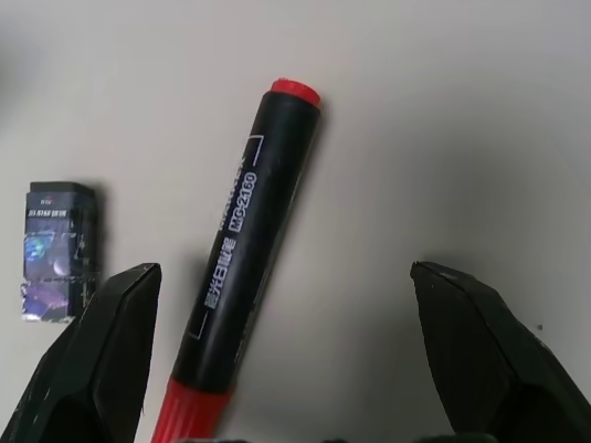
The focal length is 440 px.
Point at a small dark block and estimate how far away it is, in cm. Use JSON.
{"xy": [59, 253], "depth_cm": 13.0}
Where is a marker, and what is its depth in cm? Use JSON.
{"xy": [250, 243], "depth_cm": 12.4}
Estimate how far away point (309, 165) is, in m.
0.14
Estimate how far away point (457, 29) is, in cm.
13.1
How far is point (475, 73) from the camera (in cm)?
13.0
